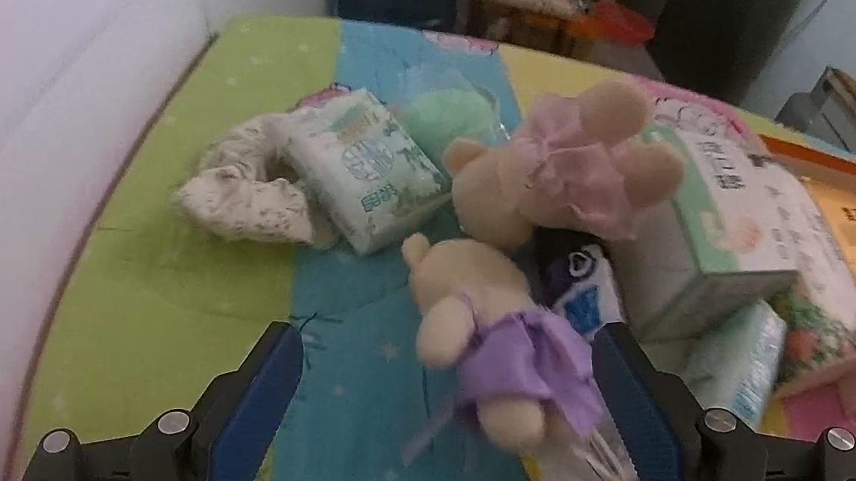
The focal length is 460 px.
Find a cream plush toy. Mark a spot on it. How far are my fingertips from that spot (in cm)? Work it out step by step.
Where the fingertips would meet: at (451, 324), depth: about 13.1 cm
Cream plush toy: at (576, 166), depth: about 16.9 cm
Forward = object depth - fingertip depth = 16.9 - 13.1 = 3.8 cm
Right of the fingertips: about 4.8 cm
Down from the fingertips: about -5.0 cm
Total distance = sqrt(forward^2 + right^2 + down^2) = sqrt(3.8^2 + 4.8^2 + (-5.0)^2) = 7.9 cm
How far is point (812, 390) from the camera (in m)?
0.20
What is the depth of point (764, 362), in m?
0.15
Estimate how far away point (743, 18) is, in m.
1.67
